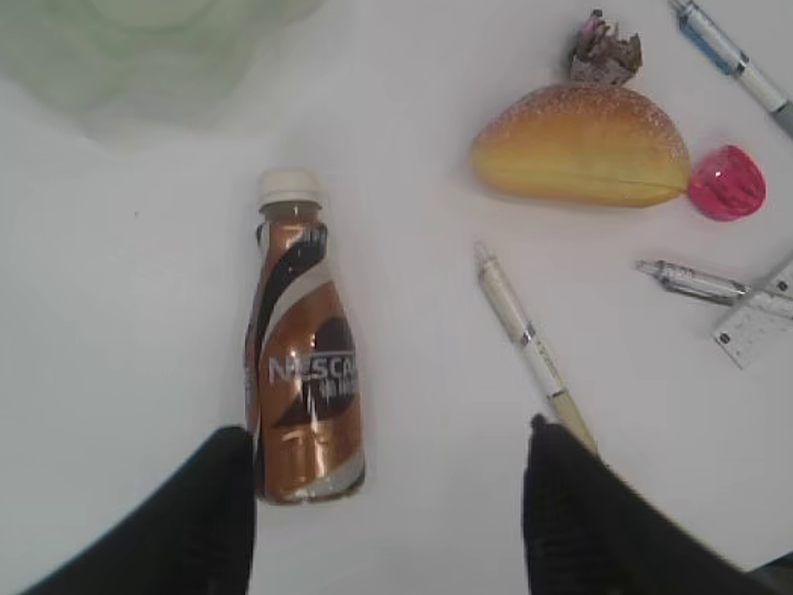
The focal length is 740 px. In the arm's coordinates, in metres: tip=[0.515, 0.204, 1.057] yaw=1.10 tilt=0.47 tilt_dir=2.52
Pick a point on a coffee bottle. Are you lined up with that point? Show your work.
Coffee bottle: at (301, 356)
Spot straight below the gripper: (343, 396)
Offset right in the image ≈ -0.021 m
Offset up in the image ≈ 0.020 m
Image right, in the arm's axes = (cos(yaw), sin(yaw)) = (cos(1.10), sin(1.10)) = (0.454, 0.891)
Image up, in the arm's axes = (-sin(yaw), cos(yaw)) = (-0.891, 0.454)
Move = offset right × image right + offset up × image up = -0.021 × (0.454, 0.891) + 0.020 × (-0.891, 0.454) = (-0.027, -0.010) m
New position = tip + move = (0.515, 0.204) + (-0.027, -0.010) = (0.488, 0.194) m
Length of the move = √((-0.027)² + (-0.010)²) = 0.029 m
Lined up (within 0.02 m)? 0.029 ≥ 0.02, so no
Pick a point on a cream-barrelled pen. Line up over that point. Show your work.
Cream-barrelled pen: at (492, 280)
Spot straight below the gripper: (343, 396)
Offset right in the image ≈ 0.084 m
Offset up in the image ≈ 0.063 m
Image right, in the arm's axes = (cos(yaw), sin(yaw)) = (cos(1.10), sin(1.10)) = (0.454, 0.891)
Image up, in the arm's axes = (-sin(yaw), cos(yaw)) = (-0.891, 0.454)
Move = offset right × image right + offset up × image up = 0.084 × (0.454, 0.891) + 0.063 × (-0.891, 0.454) = (-0.018, 0.103) m
New position = tip + move = (0.515, 0.204) + (-0.018, 0.103) = (0.497, 0.307) m
Length of the move = √((-0.018)² + 0.103²) = 0.105 m
Lined up before moving (within 0.02 m)? 0.105 ≥ 0.02, so no
